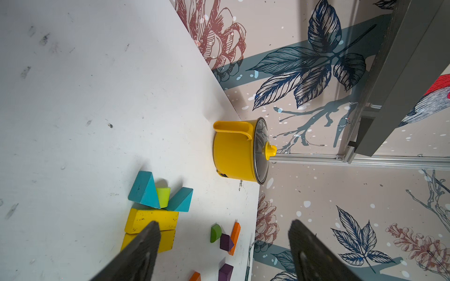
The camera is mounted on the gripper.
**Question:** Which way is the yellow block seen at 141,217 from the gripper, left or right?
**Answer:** left

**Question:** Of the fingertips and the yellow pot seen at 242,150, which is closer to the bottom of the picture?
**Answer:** the fingertips

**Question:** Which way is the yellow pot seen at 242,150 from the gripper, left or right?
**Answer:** right

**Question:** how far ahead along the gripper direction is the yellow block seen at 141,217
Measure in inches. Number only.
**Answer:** 3.7

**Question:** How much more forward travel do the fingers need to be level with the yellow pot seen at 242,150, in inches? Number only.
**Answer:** 10.5

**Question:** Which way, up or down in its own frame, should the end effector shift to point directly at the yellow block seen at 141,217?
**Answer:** down

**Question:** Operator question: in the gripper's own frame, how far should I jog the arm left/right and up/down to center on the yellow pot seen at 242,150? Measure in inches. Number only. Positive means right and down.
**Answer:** 1.8, 4.4

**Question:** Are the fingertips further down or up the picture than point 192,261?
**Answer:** up

